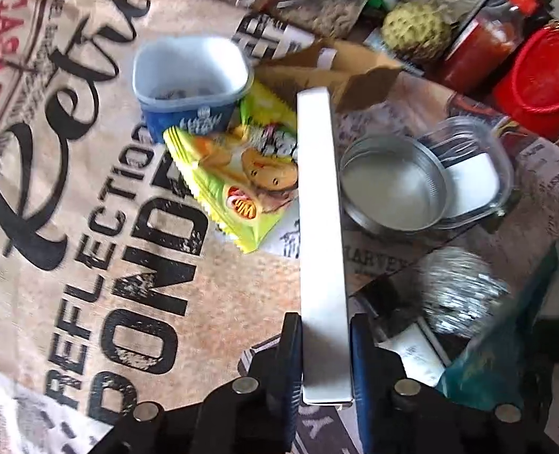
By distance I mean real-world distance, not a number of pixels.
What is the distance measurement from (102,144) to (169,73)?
0.059 metres

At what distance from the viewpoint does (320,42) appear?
21.0 centimetres

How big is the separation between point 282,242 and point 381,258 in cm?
6.0

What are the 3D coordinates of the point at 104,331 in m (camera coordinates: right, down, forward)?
(-0.087, 0.049, 0.139)

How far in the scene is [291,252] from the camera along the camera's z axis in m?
0.177

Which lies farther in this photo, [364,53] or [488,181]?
[364,53]

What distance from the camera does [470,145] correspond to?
191mm

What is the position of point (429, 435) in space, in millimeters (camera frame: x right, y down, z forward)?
(31, 46, 55)

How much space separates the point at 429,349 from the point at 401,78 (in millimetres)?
242

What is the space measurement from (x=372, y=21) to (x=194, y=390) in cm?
38.6

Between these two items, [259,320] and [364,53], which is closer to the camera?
[259,320]

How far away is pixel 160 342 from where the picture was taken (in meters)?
0.144

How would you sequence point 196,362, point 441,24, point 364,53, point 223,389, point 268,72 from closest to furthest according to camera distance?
1. point 223,389
2. point 196,362
3. point 268,72
4. point 364,53
5. point 441,24

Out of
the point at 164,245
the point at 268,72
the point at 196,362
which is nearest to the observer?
the point at 196,362

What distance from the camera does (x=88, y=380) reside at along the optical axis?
0.415 feet

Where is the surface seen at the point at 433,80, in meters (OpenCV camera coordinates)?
(0.163, -0.165, 0.305)

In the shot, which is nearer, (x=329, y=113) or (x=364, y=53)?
(x=329, y=113)

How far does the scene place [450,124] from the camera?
19.9 centimetres

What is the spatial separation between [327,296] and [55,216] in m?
0.153

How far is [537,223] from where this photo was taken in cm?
24.1

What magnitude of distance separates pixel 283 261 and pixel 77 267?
0.367 ft

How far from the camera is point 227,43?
0.590ft

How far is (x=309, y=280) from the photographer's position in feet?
0.396
